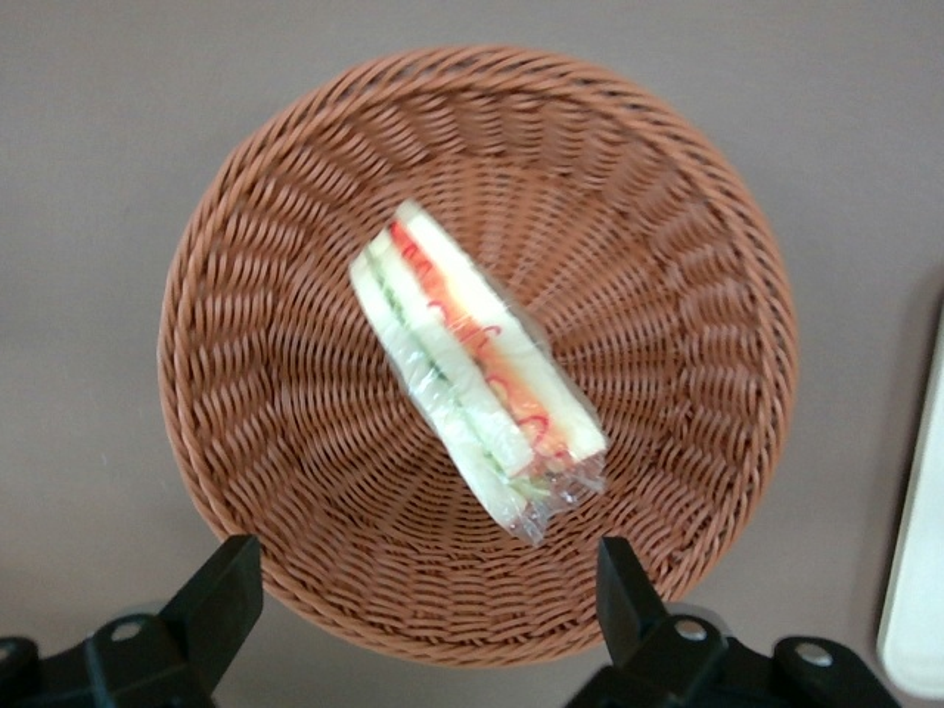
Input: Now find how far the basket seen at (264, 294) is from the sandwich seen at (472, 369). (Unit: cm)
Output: 13 cm
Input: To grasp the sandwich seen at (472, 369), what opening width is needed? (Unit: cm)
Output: 5 cm
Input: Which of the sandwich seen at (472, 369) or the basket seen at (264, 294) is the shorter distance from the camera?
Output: the sandwich
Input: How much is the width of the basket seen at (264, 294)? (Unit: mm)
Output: 288 mm
